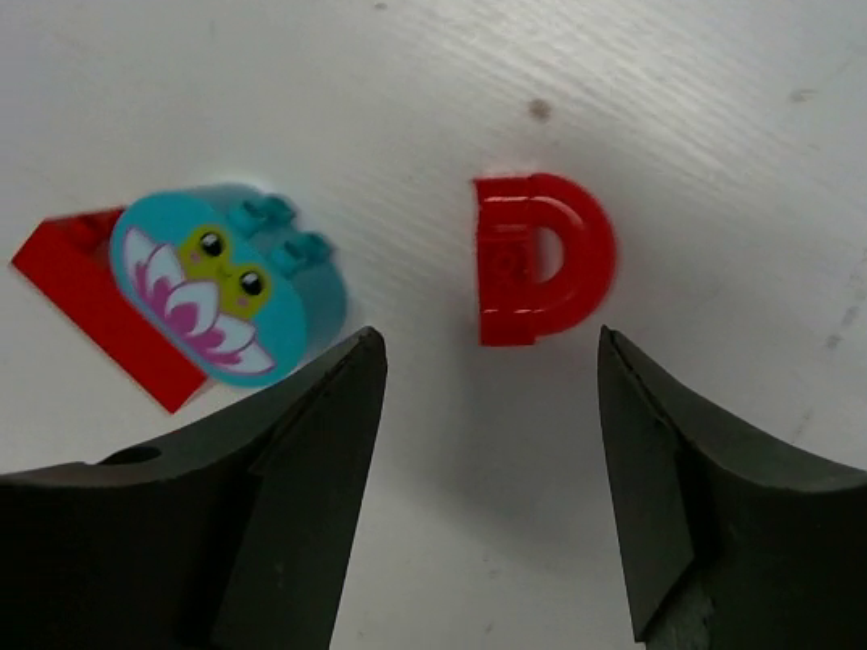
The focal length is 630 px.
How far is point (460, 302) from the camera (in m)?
0.20
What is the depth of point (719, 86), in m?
0.18
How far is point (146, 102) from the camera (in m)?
0.20
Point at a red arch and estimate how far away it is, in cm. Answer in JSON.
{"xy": [541, 258], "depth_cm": 19.2}
